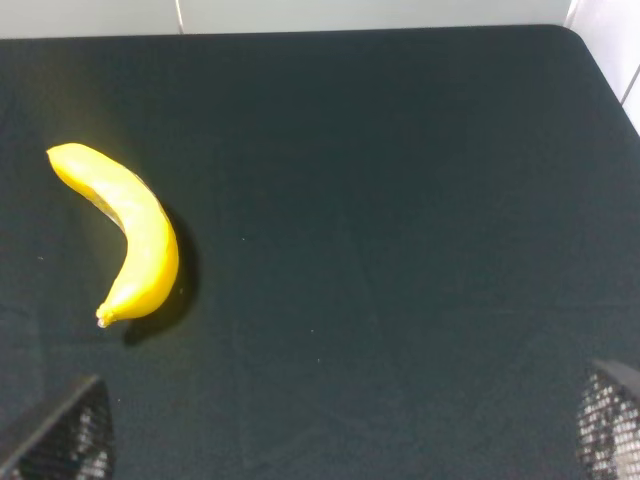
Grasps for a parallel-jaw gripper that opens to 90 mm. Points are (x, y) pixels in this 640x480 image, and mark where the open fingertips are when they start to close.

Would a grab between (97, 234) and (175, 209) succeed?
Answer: Yes

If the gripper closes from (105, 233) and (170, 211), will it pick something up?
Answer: Yes

